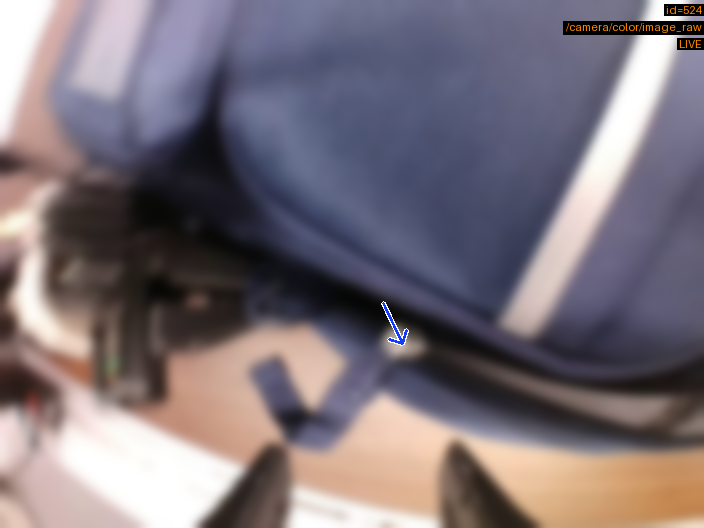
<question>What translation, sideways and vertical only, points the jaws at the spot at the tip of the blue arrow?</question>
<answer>Right: 15 millimeters; up: 5 millimeters</answer>
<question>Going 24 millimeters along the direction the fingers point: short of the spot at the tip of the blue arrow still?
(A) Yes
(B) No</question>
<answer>A</answer>
